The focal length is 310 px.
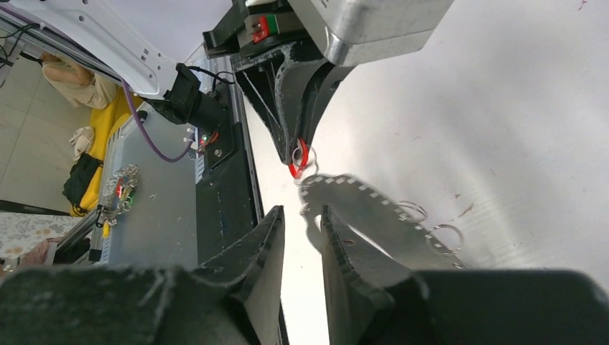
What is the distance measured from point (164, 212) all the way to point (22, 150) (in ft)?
8.011

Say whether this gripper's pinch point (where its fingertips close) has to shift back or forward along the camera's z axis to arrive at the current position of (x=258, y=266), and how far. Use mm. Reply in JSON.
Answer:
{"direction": "back", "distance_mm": 71}

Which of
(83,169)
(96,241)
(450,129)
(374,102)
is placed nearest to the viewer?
(450,129)

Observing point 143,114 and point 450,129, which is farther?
point 143,114

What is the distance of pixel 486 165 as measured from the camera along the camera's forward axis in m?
0.285

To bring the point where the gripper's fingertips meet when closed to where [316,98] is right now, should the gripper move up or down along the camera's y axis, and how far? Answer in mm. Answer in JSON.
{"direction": "up", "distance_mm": 65}

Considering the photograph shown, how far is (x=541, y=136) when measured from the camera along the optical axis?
0.871 ft

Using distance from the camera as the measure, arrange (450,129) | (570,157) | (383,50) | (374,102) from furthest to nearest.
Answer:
(374,102) → (450,129) → (570,157) → (383,50)

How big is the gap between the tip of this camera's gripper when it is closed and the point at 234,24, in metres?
0.098

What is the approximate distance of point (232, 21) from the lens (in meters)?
0.152

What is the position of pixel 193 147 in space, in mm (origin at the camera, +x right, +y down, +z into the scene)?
(-227, -56, 630)

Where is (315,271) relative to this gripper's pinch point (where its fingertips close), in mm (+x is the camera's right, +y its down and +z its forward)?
(14, 94, 211)

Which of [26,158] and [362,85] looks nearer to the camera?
[362,85]

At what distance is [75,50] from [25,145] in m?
2.205

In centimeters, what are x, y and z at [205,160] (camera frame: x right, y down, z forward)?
(-18.9, -2.8, 58.6)

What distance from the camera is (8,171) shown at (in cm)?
215.6

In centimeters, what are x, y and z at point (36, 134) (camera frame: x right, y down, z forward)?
(-207.3, -31.7, 236.6)

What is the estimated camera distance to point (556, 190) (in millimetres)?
247

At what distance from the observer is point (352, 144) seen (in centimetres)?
38.8

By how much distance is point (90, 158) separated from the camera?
2301 mm

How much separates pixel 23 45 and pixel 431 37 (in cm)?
83.5

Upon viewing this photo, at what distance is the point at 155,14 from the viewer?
2.330 feet

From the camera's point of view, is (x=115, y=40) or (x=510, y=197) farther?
(x=115, y=40)

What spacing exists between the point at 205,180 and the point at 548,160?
1.618 feet

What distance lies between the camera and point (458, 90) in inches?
12.84

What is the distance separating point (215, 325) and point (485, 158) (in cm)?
30.2

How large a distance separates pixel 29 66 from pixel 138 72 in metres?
2.942
